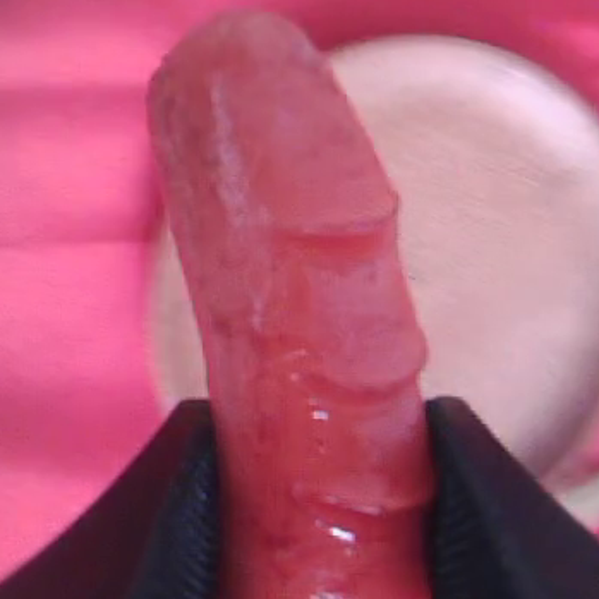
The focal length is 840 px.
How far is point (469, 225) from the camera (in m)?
0.252
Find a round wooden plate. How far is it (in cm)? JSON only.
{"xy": [524, 242], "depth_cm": 25.8}
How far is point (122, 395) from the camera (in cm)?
22.5
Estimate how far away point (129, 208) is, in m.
0.223
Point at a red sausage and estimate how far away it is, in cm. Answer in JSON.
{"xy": [284, 278], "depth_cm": 9.8}
